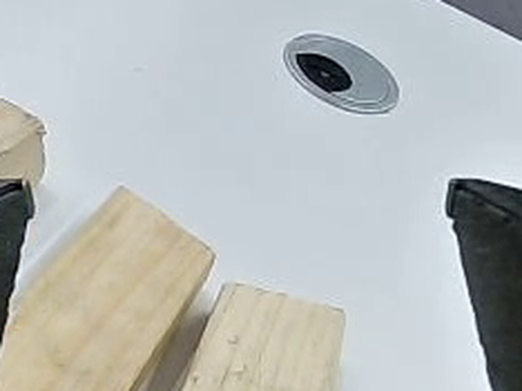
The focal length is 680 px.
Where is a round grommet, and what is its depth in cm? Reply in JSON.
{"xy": [340, 72], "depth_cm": 32.2}
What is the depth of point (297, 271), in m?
0.23
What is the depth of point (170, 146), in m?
0.25
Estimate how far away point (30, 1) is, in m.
0.29
